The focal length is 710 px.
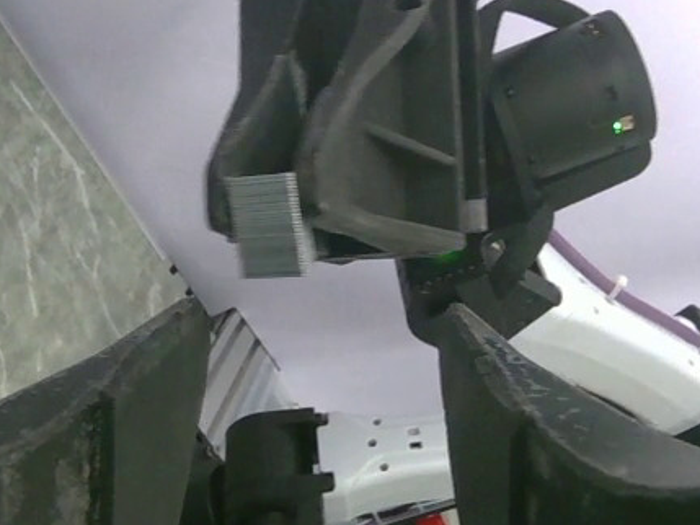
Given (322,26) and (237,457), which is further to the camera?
(237,457)

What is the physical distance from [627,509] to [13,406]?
74 millimetres

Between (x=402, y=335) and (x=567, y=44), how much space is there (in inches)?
21.18

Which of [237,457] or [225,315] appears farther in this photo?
[225,315]

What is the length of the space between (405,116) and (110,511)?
0.420 ft

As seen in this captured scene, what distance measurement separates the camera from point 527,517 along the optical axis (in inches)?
3.00

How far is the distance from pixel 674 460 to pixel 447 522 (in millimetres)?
716

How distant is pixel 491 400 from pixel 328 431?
1.343ft

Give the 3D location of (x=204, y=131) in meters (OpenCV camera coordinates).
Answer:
(-0.148, -0.134, 0.712)

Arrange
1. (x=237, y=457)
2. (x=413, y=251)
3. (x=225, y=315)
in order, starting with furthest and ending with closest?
(x=225, y=315) → (x=237, y=457) → (x=413, y=251)

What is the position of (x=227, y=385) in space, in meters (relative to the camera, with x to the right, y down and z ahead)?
(-0.123, 0.123, 0.714)

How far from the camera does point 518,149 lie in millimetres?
279

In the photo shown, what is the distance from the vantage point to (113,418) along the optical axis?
0.293 feet

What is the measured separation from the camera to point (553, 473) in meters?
0.067

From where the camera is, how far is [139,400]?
0.101 meters

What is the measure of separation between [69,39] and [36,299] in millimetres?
301

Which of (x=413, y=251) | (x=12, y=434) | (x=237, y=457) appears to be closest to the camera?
(x=12, y=434)

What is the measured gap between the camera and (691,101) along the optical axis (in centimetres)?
63.2

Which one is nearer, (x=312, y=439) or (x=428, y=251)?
(x=428, y=251)

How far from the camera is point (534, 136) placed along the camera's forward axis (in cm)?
27.6

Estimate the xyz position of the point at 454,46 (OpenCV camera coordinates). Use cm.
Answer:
(2.9, -6.0, 19.3)

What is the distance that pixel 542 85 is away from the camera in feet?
0.887

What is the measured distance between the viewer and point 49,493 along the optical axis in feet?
0.234
